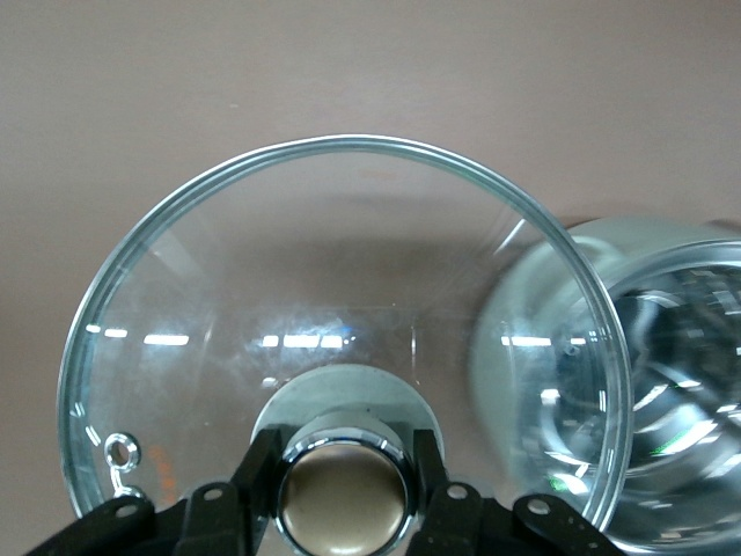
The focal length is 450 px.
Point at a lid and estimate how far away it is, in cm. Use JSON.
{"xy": [309, 255], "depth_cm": 36.0}
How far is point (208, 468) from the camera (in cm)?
21.3
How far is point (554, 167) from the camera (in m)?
0.37
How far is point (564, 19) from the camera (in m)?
0.35
